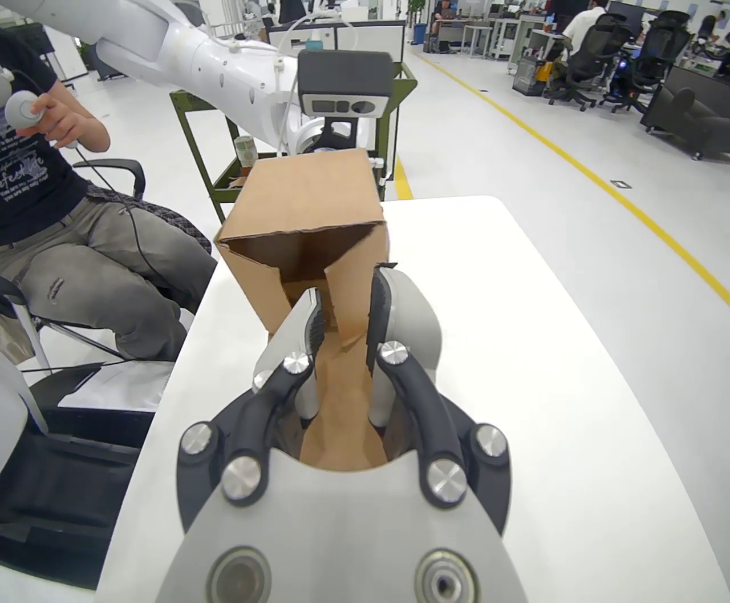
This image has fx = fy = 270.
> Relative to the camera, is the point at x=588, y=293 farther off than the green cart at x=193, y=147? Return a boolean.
true
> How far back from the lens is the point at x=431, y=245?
0.512 meters
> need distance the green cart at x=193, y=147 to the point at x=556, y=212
1.838 meters
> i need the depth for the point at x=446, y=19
4.025 meters
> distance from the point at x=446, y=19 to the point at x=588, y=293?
5.201 meters
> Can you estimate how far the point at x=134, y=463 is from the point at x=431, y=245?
0.800 meters
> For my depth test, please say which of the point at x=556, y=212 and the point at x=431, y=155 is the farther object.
the point at x=431, y=155
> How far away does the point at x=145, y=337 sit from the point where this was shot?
0.641 meters
